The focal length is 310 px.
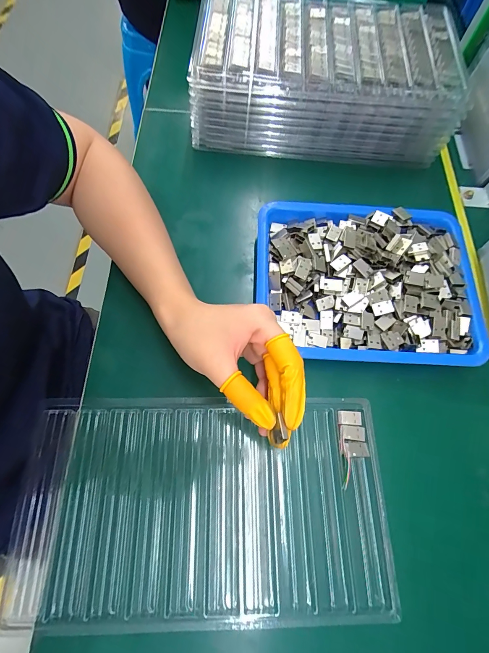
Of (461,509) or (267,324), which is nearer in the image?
(267,324)

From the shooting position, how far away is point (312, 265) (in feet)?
1.012

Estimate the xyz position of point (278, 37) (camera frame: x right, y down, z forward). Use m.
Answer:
(0.038, -0.325, 0.365)

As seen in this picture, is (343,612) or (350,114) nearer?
(343,612)

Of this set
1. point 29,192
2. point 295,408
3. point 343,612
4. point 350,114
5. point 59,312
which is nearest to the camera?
point 295,408

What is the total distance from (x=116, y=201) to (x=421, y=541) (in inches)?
16.00

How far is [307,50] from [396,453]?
442 millimetres

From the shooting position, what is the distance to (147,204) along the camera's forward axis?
1.013 ft

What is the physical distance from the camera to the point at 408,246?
31.1 centimetres

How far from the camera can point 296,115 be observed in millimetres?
361

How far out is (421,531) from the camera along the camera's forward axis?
0.264m

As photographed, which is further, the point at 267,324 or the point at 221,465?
the point at 221,465

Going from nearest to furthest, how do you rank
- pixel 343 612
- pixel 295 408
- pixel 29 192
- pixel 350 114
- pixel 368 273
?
1. pixel 295 408
2. pixel 343 612
3. pixel 29 192
4. pixel 368 273
5. pixel 350 114

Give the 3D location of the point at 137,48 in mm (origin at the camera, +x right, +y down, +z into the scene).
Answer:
(-339, -872, 1007)

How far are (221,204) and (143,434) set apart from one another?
270mm

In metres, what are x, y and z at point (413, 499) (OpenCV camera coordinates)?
(0.150, 0.155, 0.273)

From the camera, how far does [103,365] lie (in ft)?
0.968

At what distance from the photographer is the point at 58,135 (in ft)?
0.906

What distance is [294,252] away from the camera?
31.9 centimetres

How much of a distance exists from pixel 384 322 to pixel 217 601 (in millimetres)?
269

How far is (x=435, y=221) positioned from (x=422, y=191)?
0.086m

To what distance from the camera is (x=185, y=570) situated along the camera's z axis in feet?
0.764

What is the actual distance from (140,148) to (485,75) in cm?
52.7
